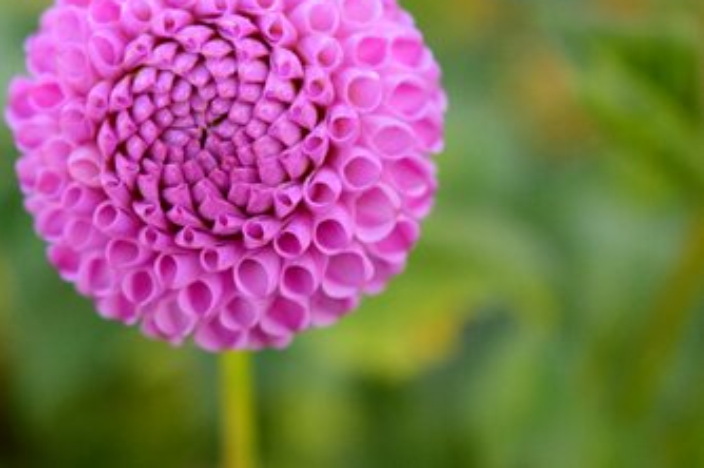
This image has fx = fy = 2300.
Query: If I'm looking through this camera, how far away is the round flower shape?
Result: 27.4 cm.
